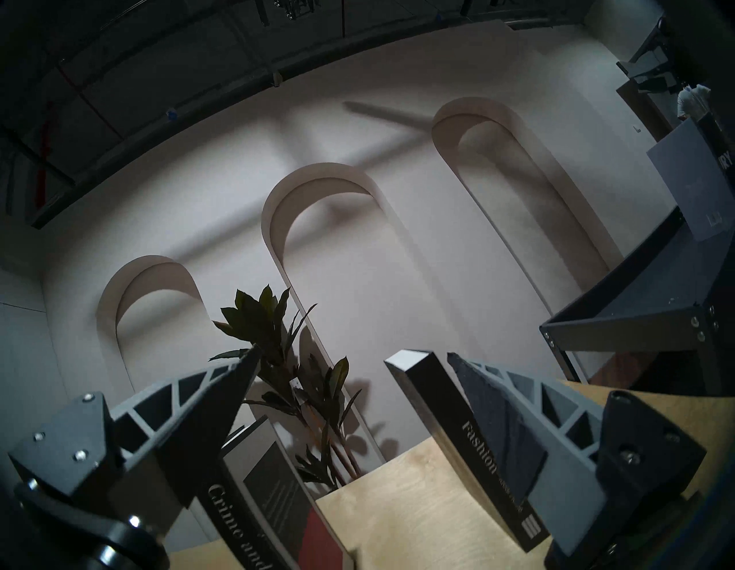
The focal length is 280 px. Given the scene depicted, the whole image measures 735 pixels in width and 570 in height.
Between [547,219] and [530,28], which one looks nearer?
[547,219]

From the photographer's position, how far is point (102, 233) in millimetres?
1686

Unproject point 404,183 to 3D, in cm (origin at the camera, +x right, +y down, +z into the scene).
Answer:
(28.4, -64.0, 176.7)

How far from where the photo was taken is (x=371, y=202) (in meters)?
1.94

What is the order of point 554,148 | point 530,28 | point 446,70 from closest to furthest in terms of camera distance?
point 554,148
point 446,70
point 530,28

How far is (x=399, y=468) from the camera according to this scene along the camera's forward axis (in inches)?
22.75

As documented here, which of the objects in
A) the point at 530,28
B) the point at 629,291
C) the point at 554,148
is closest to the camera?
the point at 629,291

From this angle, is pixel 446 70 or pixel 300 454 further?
pixel 446 70

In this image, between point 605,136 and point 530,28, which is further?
point 530,28

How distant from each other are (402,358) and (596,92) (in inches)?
147.65

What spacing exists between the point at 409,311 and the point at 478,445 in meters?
1.55

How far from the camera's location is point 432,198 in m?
1.74

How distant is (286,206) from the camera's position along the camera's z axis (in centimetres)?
193.7

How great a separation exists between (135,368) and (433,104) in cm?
278.9

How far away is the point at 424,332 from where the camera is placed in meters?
1.75

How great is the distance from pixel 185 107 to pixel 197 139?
1.073 feet

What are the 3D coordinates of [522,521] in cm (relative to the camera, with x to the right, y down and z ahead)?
(16.6, 24.3, 23.0)

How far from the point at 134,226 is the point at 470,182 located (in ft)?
7.82

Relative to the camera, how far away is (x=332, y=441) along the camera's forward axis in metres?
1.36

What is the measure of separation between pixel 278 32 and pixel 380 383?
419.1 centimetres

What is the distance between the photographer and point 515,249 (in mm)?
1876

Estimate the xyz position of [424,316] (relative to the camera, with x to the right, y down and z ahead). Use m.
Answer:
(0.409, 0.214, 1.770)

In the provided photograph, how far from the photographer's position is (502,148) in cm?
205.3
